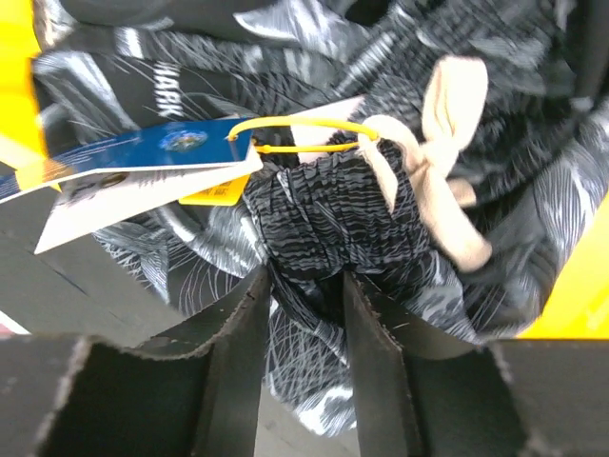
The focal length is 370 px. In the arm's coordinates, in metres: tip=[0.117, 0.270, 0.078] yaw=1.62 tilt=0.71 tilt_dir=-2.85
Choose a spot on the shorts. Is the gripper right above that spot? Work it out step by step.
Shorts: pixel (333, 209)
Where the gripper would land: (305, 272)
Gap right in the image ≈ 0.014 m
Gap up in the image ≈ 0.029 m
Image right, in the arm's axes = (cos(yaw), sin(yaw)) = (cos(1.62), sin(1.62)) = (-0.049, 0.999)
Image up, in the arm's axes = (-sin(yaw), cos(yaw)) = (-0.999, -0.049)
Move = gap right × image right + gap up × image up = 0.014 × (-0.049, 0.999) + 0.029 × (-0.999, -0.049) = (-0.030, 0.013) m
Target = tip + move = (0.117, 0.270) + (-0.030, 0.013) = (0.087, 0.283) m
Length of the move = √((-0.030)² + 0.013²) = 0.033 m
Lined up (within 0.02 m)? 0.033 ≥ 0.02, so no
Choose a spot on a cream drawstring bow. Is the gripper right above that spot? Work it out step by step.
Cream drawstring bow: pixel (442, 143)
Where the gripper would land: (305, 272)
Gap right in the image ≈ 0.048 m
Gap up in the image ≈ 0.050 m
Image right, in the arm's axes = (cos(yaw), sin(yaw)) = (cos(1.62), sin(1.62)) = (-0.049, 0.999)
Image up, in the arm's axes = (-sin(yaw), cos(yaw)) = (-0.999, -0.049)
Move = gap right × image right + gap up × image up = 0.048 × (-0.049, 0.999) + 0.050 × (-0.999, -0.049) = (-0.052, 0.046) m
Target = tip + move = (0.117, 0.270) + (-0.052, 0.046) = (0.065, 0.316) m
Length of the move = √((-0.052)² + 0.046²) = 0.069 m
Lined up (within 0.02 m)? 0.069 ≥ 0.02, so no
